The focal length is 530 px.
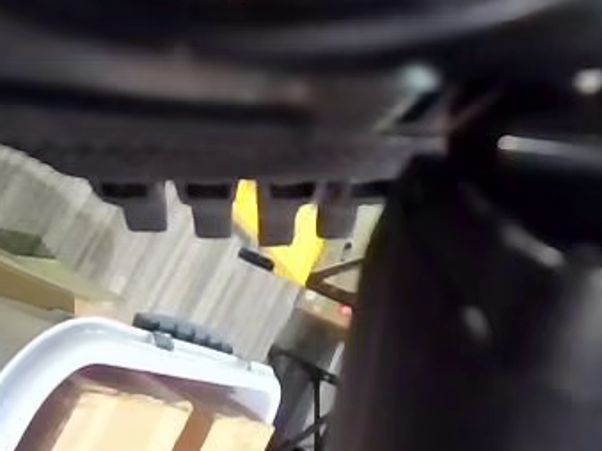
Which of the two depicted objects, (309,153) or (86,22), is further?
(309,153)

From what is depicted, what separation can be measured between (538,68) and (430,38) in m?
0.012

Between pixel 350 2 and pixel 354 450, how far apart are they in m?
0.048

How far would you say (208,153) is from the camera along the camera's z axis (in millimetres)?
65

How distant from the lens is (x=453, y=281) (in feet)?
0.172

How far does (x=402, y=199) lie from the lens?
0.059 meters

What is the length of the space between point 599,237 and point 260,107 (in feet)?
0.107

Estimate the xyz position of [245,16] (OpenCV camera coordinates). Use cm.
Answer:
(-0.5, -1.7, 4.6)

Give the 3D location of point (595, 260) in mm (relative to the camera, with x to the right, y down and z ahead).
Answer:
(24, 3, 47)

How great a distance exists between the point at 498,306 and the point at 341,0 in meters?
0.030

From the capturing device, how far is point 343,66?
5.0 centimetres

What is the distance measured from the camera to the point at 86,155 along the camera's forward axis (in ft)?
0.216

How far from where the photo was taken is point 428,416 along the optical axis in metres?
0.054

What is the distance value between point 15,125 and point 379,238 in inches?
1.61

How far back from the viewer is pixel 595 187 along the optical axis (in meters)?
0.054

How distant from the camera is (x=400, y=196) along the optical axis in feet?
0.197

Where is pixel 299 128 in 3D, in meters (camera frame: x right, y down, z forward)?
(0.000, -0.010, 0.057)

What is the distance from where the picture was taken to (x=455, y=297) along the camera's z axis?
0.052 metres
